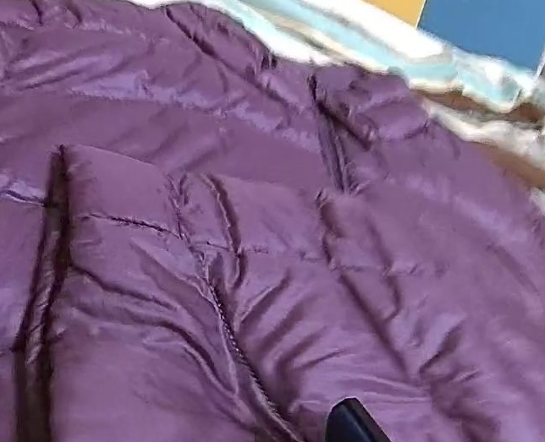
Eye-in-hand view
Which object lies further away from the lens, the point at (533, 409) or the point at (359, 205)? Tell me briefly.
That's the point at (359, 205).
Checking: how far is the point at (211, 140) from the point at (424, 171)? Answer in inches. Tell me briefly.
5.2 inches
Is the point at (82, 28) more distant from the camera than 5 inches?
yes
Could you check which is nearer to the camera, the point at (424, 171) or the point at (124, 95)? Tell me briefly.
The closer one is the point at (124, 95).
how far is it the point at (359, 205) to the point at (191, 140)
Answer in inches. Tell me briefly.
About 3.0 inches, straight-line.
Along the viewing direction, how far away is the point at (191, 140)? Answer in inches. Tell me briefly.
I'd say 8.0 inches.
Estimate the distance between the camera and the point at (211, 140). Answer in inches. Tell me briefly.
Approximately 8.3 inches.
